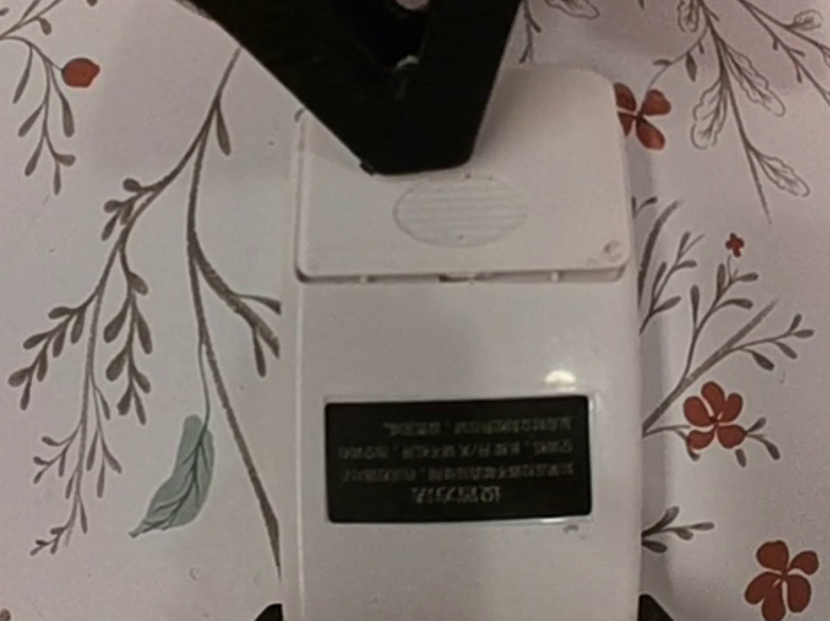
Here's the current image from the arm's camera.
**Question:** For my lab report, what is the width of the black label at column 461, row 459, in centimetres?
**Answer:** Something like 1.7 centimetres.

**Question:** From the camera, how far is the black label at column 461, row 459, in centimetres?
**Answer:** Estimated at 8.1 centimetres.

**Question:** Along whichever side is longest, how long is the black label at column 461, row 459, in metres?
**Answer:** Roughly 0.036 metres.

